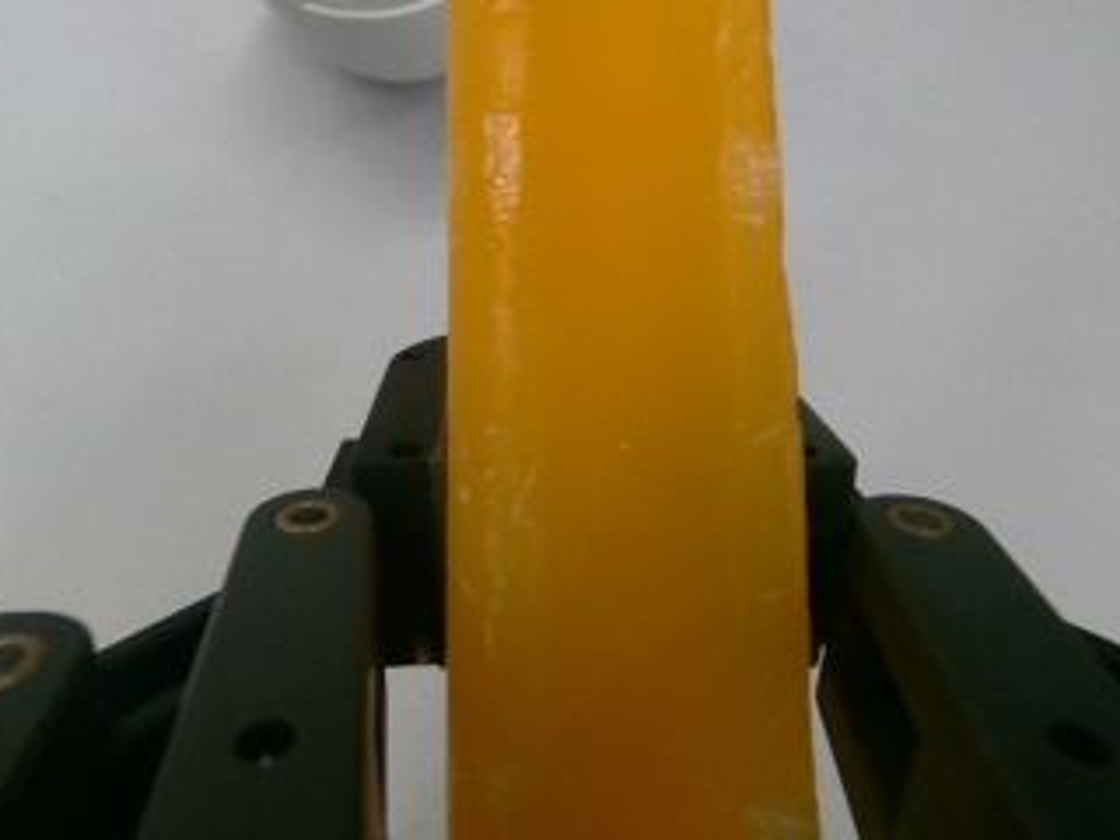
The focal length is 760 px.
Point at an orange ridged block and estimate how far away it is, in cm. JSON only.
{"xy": [631, 610], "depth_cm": 7.1}
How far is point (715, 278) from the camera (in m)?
0.076
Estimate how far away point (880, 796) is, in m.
0.070
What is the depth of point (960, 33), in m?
0.245
